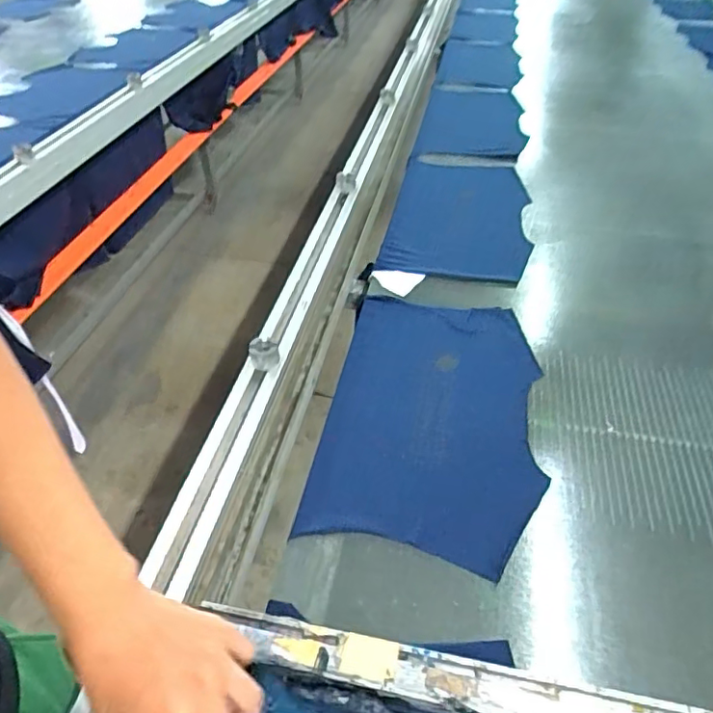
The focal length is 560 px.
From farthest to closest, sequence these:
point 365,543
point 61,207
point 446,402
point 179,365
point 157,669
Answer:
1. point 179,365
2. point 61,207
3. point 446,402
4. point 365,543
5. point 157,669

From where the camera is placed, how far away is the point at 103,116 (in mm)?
1691

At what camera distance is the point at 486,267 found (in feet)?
3.096

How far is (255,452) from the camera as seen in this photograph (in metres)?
0.664

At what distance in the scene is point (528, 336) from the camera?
82.2 cm

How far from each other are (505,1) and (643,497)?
2464 millimetres

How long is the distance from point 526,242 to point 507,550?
1.971ft

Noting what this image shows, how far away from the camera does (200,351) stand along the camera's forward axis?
218.8 centimetres

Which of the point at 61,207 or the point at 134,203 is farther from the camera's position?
the point at 134,203

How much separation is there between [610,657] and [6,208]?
4.810ft

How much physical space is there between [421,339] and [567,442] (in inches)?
9.95

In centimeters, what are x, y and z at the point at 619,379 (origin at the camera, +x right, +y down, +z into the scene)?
(35.3, 3.0, 75.2)

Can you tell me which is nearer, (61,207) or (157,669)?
(157,669)

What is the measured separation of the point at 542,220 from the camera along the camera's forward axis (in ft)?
3.480

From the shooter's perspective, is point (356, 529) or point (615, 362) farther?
point (615, 362)

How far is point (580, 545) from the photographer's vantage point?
58.7 centimetres

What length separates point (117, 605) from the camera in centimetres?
36.6

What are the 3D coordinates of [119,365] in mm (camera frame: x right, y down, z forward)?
(-940, 36, 2225)

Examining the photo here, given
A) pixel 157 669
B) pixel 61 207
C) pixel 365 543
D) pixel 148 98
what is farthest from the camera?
pixel 148 98

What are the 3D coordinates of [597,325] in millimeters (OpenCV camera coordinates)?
(362, -47, 839)

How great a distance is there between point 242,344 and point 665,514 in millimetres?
1774

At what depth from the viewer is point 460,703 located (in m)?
0.455

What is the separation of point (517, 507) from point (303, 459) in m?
1.202
